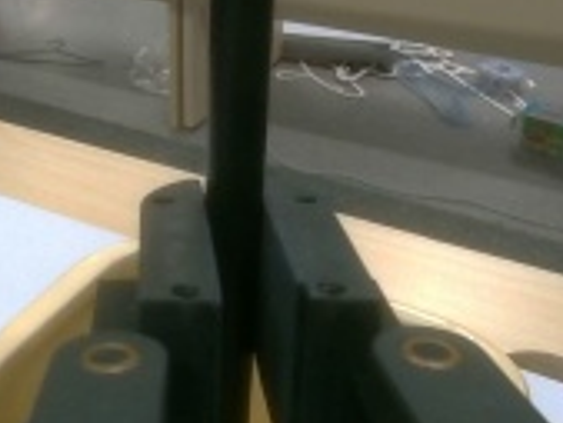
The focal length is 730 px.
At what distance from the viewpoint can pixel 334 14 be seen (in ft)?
4.80

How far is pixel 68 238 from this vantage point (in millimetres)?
328

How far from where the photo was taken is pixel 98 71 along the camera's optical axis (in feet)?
6.66

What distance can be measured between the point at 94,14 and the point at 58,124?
63.0 cm

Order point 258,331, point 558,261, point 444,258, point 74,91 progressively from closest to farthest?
1. point 258,331
2. point 444,258
3. point 558,261
4. point 74,91

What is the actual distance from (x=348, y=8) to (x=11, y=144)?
111.6cm

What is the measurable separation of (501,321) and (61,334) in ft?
0.80

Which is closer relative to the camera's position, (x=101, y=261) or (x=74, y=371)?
(x=74, y=371)

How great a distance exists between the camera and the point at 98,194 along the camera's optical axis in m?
0.39

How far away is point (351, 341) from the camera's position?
7.9 centimetres

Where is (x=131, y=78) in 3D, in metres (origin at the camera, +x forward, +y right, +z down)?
(2.008, -0.428, -0.378)

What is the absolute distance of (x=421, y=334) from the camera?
3.03 inches

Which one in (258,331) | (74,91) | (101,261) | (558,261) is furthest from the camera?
(74,91)

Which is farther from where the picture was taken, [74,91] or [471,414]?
[74,91]

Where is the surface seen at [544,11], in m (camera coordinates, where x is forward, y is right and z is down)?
(1.337, 0.448, -0.348)

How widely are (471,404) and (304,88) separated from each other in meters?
1.97

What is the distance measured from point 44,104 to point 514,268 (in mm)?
1683

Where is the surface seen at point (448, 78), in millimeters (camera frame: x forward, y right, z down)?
(2104, 450, -372)

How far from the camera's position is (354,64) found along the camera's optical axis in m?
2.08

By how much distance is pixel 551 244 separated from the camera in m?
1.49

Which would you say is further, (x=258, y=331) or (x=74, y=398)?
(x=258, y=331)

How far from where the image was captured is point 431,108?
1942 mm
